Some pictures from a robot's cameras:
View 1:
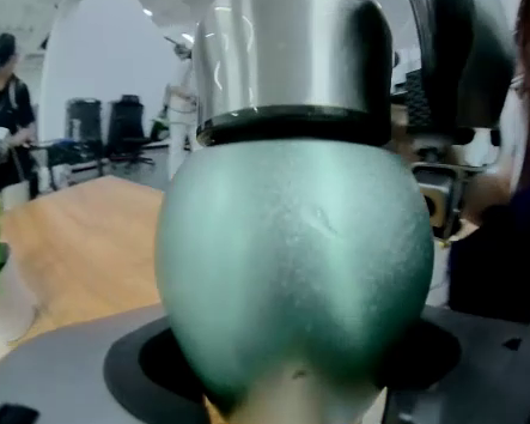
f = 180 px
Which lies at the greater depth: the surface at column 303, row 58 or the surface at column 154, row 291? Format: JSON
{"estimate": "surface at column 154, row 291"}

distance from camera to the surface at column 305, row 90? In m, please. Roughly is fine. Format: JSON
{"estimate_m": 0.04}

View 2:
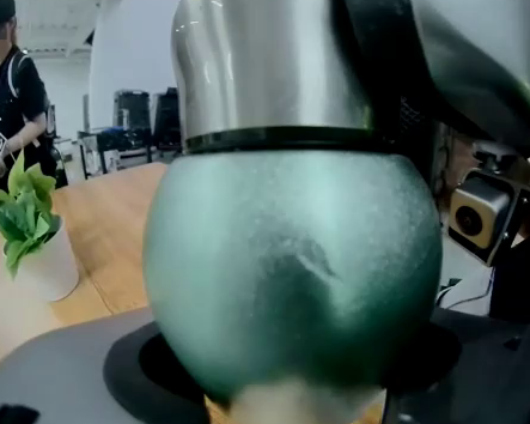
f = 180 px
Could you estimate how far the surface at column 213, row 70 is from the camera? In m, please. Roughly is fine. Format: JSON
{"estimate_m": 0.05}

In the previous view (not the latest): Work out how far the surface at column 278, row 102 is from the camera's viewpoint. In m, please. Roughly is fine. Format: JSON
{"estimate_m": 0.04}

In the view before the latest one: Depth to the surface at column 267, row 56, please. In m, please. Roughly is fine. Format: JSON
{"estimate_m": 0.04}

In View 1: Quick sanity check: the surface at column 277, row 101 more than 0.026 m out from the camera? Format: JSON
{"estimate": true}

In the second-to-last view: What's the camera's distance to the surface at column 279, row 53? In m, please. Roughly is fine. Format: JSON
{"estimate_m": 0.04}

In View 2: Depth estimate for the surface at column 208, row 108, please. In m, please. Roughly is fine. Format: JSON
{"estimate_m": 0.05}

